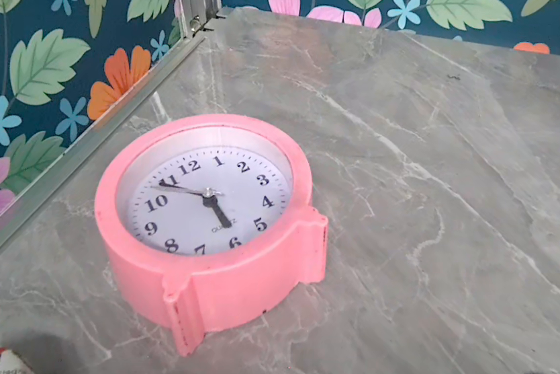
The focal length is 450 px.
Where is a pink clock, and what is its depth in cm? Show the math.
Location: (211, 224)
Edges: (160, 127), (261, 314)
Size in the image = √((261 - 160)² + (314 - 127)²) = 213 px
True size ≈ 10.8 cm
Depth = focal length × true size / size in the image = 450 × 10.8 / 213 = 22.8 cm
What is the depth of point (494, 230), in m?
0.252
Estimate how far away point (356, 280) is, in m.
0.228
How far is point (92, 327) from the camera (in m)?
0.208
